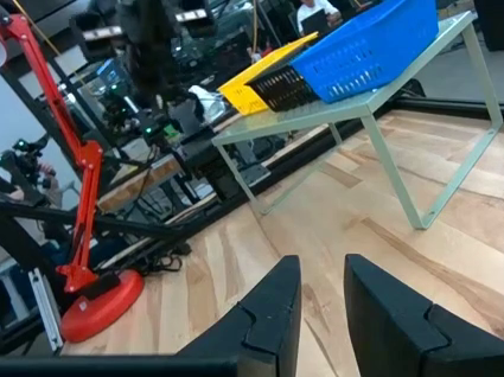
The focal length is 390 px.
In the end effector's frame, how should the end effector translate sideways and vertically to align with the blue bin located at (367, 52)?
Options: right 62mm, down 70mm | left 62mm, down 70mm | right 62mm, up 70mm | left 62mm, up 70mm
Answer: right 62mm, up 70mm
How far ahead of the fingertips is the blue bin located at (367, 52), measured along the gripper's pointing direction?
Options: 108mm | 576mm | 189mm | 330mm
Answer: 330mm
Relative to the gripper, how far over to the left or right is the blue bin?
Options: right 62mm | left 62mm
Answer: right 62mm
